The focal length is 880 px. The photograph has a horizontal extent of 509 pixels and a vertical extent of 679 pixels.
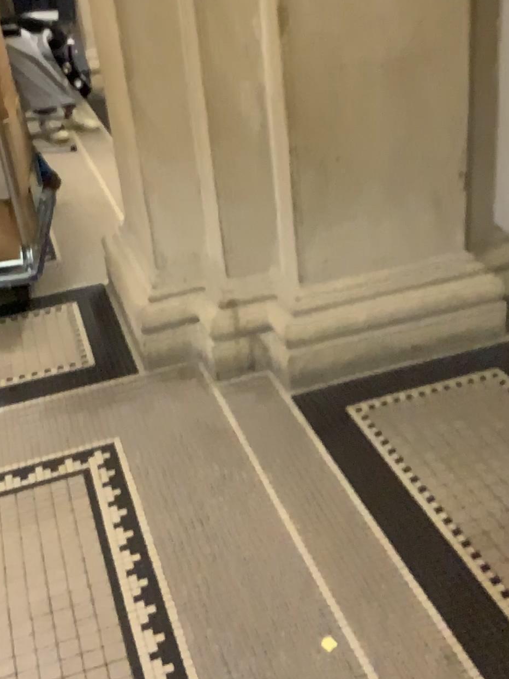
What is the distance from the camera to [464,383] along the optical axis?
2.56m

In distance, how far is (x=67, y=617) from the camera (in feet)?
6.31

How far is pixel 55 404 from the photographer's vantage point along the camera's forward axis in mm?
2651

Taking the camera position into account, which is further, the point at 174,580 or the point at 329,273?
the point at 329,273

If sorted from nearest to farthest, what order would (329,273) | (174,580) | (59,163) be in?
(174,580), (329,273), (59,163)

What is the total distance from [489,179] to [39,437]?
159 cm

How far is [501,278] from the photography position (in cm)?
277

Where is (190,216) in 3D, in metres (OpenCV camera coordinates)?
(-0.19, -0.37, 2.62)

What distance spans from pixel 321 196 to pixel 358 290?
315mm

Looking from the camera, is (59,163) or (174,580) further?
(59,163)

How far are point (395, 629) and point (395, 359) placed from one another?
3.27ft

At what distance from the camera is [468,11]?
2.36m

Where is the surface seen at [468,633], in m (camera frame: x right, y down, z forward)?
(0.42, 0.58, 1.80)

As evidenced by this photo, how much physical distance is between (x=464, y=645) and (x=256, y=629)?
41 centimetres

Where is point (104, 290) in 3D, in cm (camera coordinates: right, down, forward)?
(-56, -19, 330)

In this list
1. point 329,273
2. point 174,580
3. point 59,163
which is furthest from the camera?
point 59,163

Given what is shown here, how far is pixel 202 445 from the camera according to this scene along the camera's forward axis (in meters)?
2.42

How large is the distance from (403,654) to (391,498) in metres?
0.45

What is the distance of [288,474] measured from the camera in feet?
7.49

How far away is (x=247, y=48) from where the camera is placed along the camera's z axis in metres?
2.32

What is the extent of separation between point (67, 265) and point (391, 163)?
156 cm

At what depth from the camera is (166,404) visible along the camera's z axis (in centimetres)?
260
